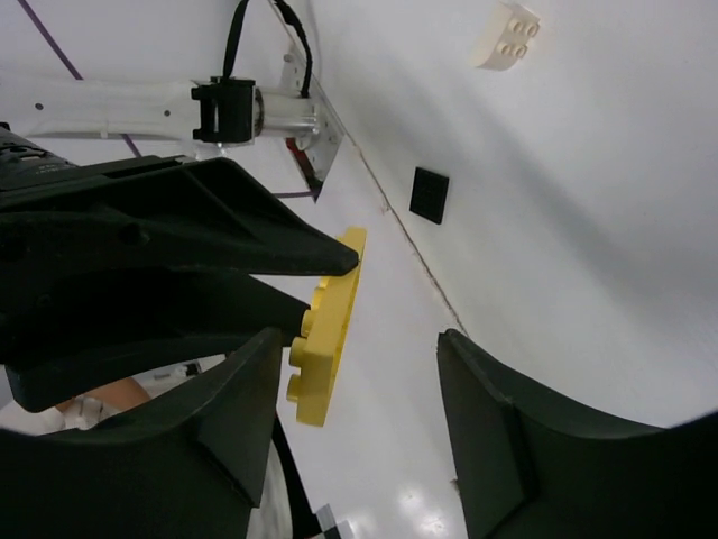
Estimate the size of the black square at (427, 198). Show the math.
Real span ~ 4.8 cm
Edges: (424, 218), (432, 172)
Span in pixels = sqrt((432 - 424)**2 + (218 - 172)**2) = 47 px
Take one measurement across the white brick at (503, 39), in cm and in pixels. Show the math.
Real span ~ 3.7 cm
Edges: (484, 29), (526, 51)
Span in pixels = sqrt((526 - 484)**2 + (51 - 29)**2) = 47 px
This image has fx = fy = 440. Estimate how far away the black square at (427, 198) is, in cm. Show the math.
Depth = focal length * real span / span in pixels = 440 * 4.8 / 47 = 44.9 cm
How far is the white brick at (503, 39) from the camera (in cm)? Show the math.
Depth = focal length * real span / span in pixels = 440 * 3.7 / 47 = 34.6 cm
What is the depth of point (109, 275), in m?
0.174
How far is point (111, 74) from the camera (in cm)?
76.9
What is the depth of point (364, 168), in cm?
53.3
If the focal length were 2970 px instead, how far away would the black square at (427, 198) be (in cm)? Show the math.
Depth = focal length * real span / span in pixels = 2970 * 4.8 / 47 = 303.3 cm
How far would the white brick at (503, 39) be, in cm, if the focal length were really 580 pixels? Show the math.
Depth = focal length * real span / span in pixels = 580 * 3.7 / 47 = 45.7 cm
